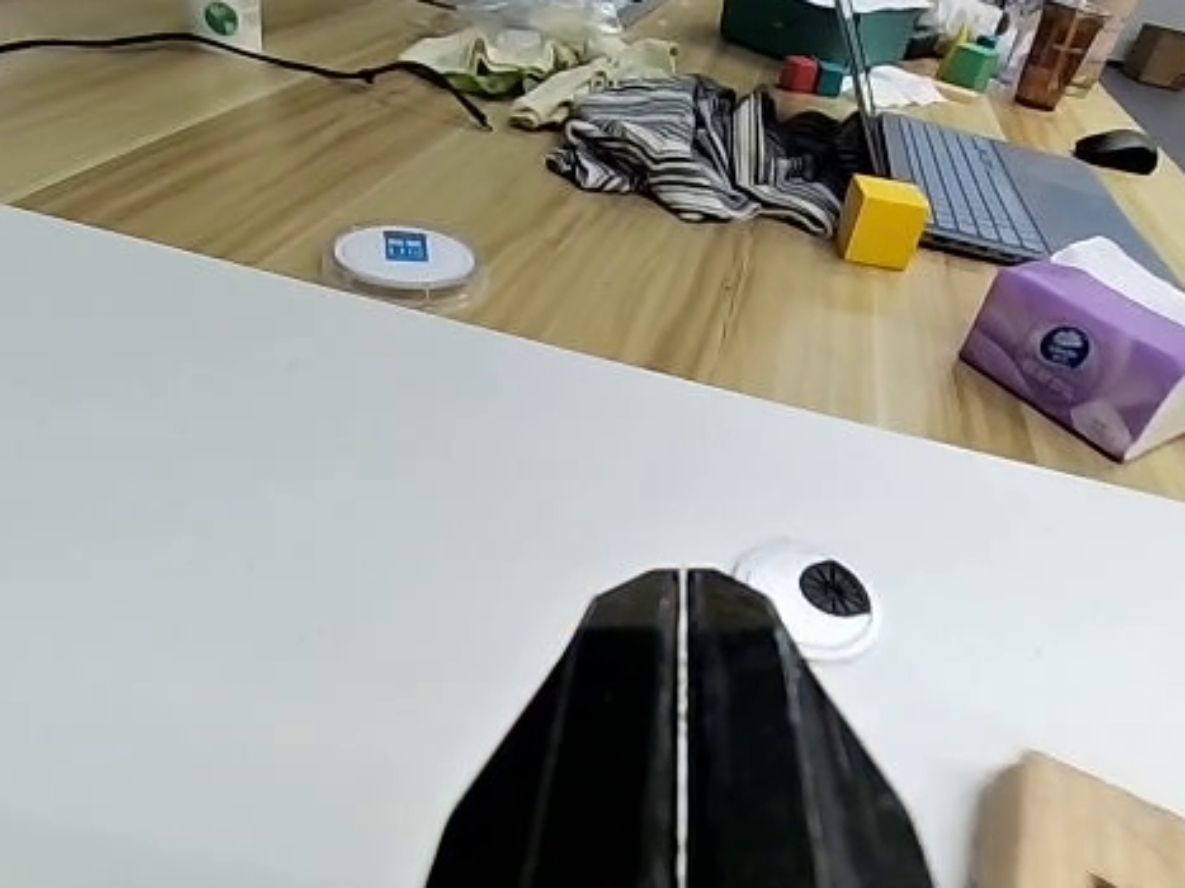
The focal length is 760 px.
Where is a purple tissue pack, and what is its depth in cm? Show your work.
Pixel: (1099, 343)
Opposite edges: (1058, 421), (1148, 274)
Span in pixels = √((1148 − 1058)² + (421 − 274)²) = 172 px
Physical span ≈ 8.9 cm
Distance = focal length × physical span / span in pixels = 760 × 8.9 / 172 = 39.3 cm
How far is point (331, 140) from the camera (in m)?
0.502
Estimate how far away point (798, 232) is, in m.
0.536
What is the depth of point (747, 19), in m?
0.855
